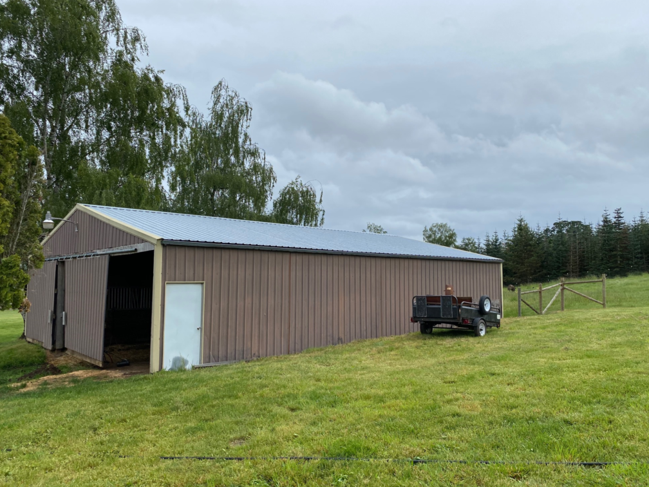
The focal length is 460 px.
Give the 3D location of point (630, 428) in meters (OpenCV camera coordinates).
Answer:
(3.00, 1.81, 4.52)

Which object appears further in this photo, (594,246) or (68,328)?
(594,246)

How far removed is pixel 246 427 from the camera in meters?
5.71

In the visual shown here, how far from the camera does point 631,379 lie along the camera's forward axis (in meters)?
6.34

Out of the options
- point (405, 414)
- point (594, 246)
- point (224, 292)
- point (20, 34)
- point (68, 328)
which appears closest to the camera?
point (405, 414)

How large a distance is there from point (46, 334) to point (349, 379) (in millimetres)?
12324

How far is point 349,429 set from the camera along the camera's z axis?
530 centimetres

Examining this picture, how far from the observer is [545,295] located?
28.0m

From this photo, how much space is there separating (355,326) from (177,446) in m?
9.12

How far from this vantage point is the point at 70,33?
18.8 m

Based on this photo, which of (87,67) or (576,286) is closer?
(87,67)

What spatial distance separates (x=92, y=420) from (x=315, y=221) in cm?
2575

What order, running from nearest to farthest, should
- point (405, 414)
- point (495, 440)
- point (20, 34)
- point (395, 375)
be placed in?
1. point (495, 440)
2. point (405, 414)
3. point (395, 375)
4. point (20, 34)

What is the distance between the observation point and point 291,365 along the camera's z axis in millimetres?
9742

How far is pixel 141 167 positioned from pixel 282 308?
12.2 metres

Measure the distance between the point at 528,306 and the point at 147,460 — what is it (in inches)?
751

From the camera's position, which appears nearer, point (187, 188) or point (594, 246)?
point (187, 188)

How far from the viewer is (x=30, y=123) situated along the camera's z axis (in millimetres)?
18188

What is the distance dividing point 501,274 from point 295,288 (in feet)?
35.6

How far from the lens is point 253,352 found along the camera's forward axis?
11555 mm

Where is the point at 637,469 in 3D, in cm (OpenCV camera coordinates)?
(248, 180, 365)

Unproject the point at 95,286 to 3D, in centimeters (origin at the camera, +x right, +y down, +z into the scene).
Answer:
(-637, 121, 1280)

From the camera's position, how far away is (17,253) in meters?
11.3
